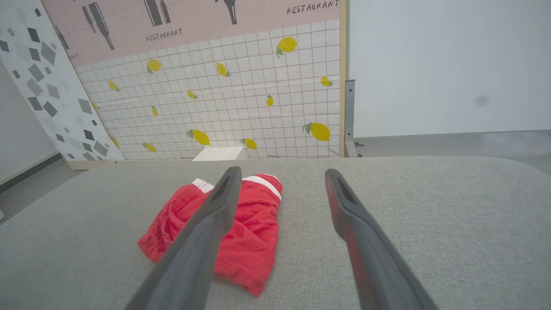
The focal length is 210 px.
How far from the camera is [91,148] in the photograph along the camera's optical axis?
1.300 metres

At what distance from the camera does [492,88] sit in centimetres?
88.0

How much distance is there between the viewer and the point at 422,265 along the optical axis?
219mm

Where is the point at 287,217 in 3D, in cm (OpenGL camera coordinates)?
(1.8, -9.0, -30.4)

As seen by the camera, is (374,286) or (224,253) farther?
(224,253)

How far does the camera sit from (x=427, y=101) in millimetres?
963

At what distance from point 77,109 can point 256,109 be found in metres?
1.048

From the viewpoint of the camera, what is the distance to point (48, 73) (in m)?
1.062

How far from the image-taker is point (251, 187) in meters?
0.300

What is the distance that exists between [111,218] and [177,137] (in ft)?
2.677

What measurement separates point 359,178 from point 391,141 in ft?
2.796

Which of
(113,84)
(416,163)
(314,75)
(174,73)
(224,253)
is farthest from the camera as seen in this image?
(113,84)

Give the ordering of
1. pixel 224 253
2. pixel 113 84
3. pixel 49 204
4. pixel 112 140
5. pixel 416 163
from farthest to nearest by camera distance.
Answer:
pixel 112 140, pixel 113 84, pixel 49 204, pixel 416 163, pixel 224 253

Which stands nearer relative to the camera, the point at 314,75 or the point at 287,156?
the point at 314,75

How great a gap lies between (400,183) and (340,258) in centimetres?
17.8

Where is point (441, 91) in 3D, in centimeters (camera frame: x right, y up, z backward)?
(74.1, 27.8, -93.0)

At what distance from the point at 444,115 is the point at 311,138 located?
25.26 inches

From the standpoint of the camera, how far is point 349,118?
40.14 inches

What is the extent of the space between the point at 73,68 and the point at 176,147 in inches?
24.74

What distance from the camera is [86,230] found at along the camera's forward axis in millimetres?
343

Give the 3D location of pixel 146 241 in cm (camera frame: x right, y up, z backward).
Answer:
(-15.4, -10.5, -25.0)

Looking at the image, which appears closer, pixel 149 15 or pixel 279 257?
pixel 279 257

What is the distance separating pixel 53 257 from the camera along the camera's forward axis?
302mm
